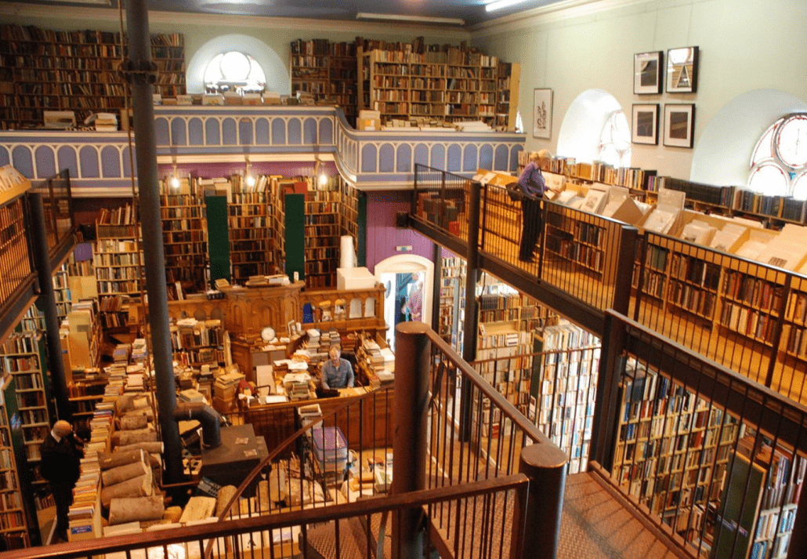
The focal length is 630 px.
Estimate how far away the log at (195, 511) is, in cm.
604.7
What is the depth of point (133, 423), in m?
7.336
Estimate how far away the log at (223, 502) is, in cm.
632.8
